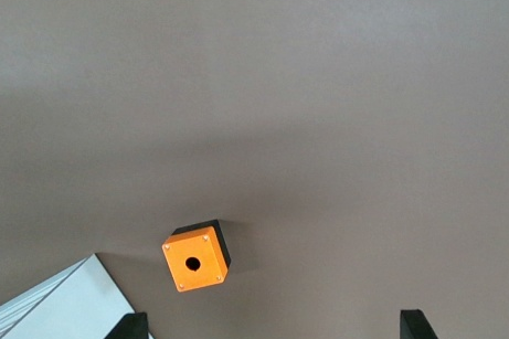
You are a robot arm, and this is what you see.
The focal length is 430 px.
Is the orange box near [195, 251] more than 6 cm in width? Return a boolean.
true

